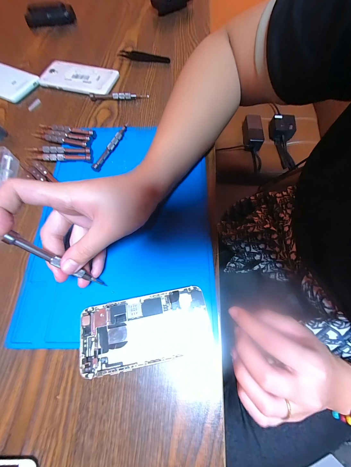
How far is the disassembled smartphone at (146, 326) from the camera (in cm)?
19.8
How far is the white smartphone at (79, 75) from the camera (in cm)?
35.8
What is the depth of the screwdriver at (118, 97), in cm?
33.7
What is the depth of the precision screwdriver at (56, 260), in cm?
18.8
